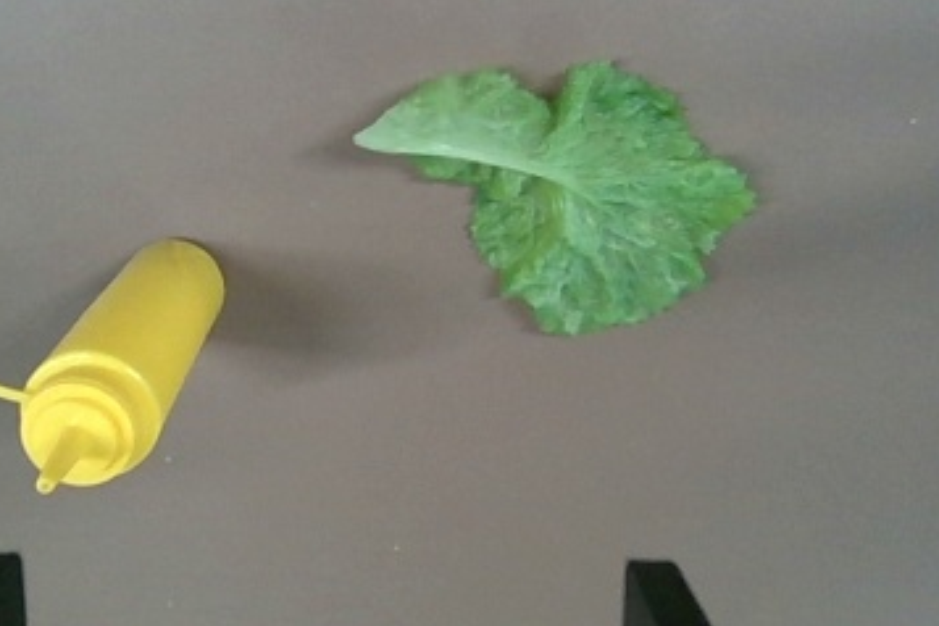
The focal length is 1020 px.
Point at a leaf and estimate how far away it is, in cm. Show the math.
Location: (601, 214)
Edges: (471, 73), (685, 291)
Apparent size = sqrt((685 - 471)**2 + (291 - 73)**2) = 305 px
Actual size ~ 13.9 cm
Distance from the camera = focal length * actual size / apparent size = 1020 * 13.9 / 305 = 46.5 cm
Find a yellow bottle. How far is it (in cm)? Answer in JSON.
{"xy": [98, 398], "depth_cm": 33.4}
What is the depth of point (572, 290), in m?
0.461
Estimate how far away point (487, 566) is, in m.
0.511
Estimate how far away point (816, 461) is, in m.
0.493
